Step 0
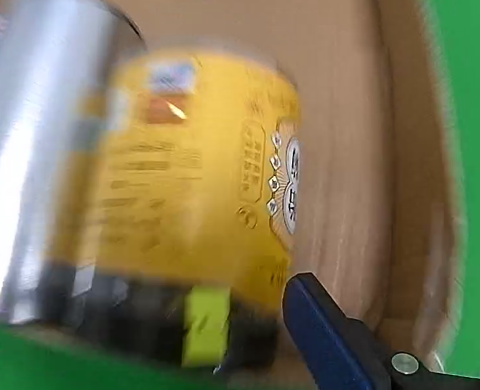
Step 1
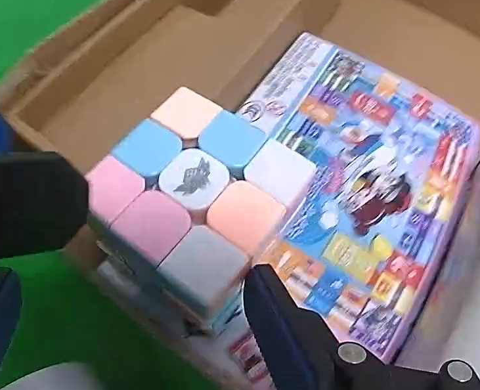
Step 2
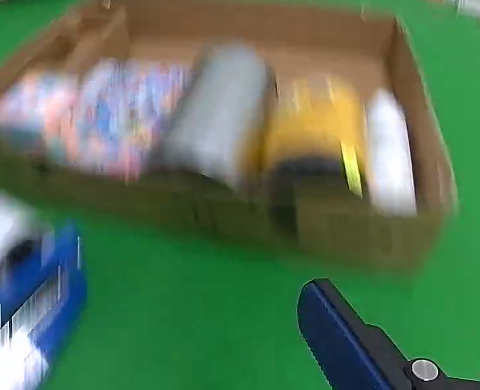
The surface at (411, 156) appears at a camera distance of 14 inches.
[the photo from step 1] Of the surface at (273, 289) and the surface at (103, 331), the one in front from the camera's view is the surface at (273, 289).
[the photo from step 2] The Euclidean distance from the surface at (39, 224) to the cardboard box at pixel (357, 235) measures 10 inches.
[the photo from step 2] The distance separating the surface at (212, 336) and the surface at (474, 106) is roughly 18 inches.
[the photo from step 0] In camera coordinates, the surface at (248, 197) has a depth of 6 inches.
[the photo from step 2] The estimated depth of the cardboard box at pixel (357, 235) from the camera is 11 inches.
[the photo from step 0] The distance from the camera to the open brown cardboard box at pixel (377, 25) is 9 inches.
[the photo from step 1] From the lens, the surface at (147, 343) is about 7 inches away.
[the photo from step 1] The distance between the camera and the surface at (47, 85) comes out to 7 inches.
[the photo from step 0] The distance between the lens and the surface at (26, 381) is 8 inches.
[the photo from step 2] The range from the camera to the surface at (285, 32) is 21 inches.
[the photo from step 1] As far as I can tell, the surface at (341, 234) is 7 inches from the camera.
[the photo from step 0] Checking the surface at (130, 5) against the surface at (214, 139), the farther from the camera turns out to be the surface at (130, 5).
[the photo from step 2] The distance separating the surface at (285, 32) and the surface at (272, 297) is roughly 15 inches.
